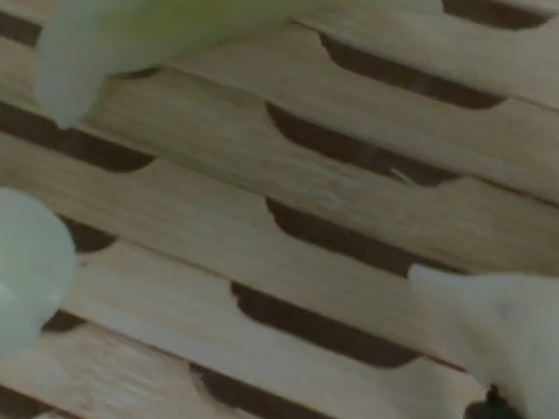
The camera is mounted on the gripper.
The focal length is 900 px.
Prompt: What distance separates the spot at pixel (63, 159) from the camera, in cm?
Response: ~14.9 centimeters

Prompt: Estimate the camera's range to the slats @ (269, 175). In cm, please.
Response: ~14.8 centimeters

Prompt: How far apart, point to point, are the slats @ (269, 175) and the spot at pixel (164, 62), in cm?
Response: ~2.6 centimeters

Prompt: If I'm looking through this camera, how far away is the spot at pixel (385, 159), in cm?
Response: ~14.8 centimeters

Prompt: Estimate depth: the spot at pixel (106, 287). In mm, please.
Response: ~146 millimeters

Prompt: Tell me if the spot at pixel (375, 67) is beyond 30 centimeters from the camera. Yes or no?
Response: No

